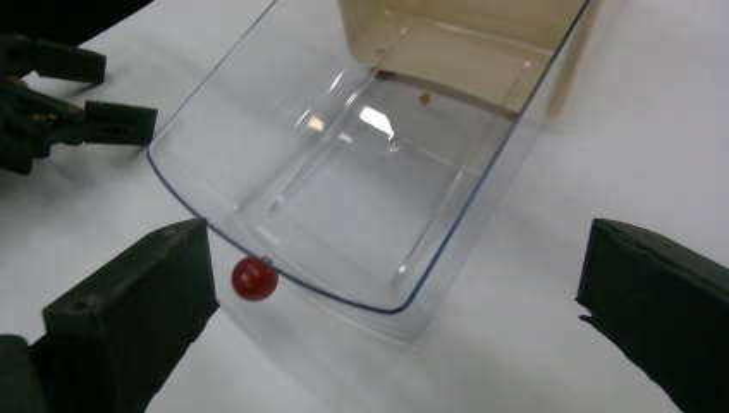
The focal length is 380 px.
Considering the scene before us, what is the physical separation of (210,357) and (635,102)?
9.71 inches

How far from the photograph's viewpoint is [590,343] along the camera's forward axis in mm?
141

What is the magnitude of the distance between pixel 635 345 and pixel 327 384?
110mm

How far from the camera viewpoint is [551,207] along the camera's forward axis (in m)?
0.17

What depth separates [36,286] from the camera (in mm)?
198

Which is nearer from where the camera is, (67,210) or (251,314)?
(251,314)

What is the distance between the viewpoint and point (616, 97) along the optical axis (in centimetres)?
20.2

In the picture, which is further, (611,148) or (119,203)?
(119,203)

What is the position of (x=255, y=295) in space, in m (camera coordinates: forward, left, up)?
(0.143, 0.041, -0.034)

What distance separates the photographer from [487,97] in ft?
0.71

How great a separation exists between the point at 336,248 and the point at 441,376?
72mm

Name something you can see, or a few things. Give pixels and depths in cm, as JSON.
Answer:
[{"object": "small red knob", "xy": [251, 281], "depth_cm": 14.0}]

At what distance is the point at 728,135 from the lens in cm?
17.8

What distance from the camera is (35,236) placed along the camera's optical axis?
0.712 ft

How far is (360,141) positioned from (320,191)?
1.52 inches

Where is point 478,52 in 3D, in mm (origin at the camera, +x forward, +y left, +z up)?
(240, -74, 99)

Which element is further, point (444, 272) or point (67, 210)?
point (67, 210)

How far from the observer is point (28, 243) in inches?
8.47
